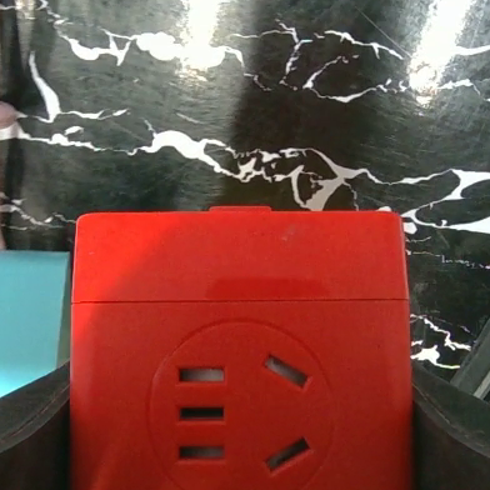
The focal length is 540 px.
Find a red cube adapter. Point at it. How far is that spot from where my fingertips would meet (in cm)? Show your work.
Where the fingertips would meet: at (243, 341), depth ≈ 14.9 cm
Red cube adapter: at (240, 390), depth ≈ 9.3 cm
Ahead = object depth - fingertip depth = 9.3 - 14.9 = -5.6 cm
Right of the fingertips ≈ 0.0 cm
Down from the fingertips ≈ 0.1 cm
Total distance = √(ahead² + right² + down²) = √((-5.6)² + 0.0² + 0.1²) = 5.6 cm
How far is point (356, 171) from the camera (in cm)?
19.4
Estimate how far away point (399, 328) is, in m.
0.096
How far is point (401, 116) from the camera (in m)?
0.181
